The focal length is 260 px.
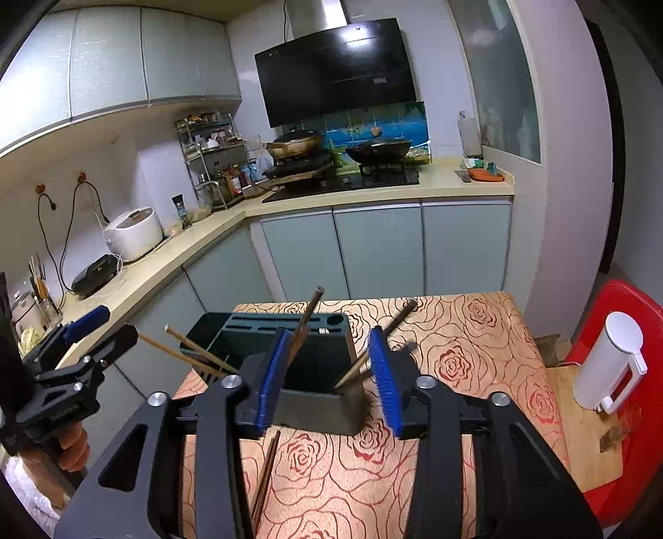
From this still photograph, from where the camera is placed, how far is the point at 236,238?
112.2 cm

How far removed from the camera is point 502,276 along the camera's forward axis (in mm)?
949

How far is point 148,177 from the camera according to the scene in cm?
98.1

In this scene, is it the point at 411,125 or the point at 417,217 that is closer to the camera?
the point at 417,217

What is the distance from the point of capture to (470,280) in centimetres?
101.1

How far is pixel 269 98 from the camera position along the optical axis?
3.939ft

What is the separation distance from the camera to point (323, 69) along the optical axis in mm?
1045

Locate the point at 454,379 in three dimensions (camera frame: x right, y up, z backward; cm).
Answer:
(18.8, -16.1, -32.6)

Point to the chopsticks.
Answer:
[301, 328]

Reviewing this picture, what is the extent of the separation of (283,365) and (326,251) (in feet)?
3.47

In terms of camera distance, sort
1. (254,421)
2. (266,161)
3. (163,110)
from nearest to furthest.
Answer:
1. (254,421)
2. (163,110)
3. (266,161)

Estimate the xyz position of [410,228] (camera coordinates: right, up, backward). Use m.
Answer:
(0.324, 0.176, -0.974)

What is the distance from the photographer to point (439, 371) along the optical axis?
1.142ft

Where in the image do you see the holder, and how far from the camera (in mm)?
[319,410], 261 mm

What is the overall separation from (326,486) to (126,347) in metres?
0.27

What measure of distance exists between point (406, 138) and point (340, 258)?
79.4 centimetres

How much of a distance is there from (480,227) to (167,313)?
1.21 meters

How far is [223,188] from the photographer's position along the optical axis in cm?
129.8

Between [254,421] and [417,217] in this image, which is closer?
[254,421]
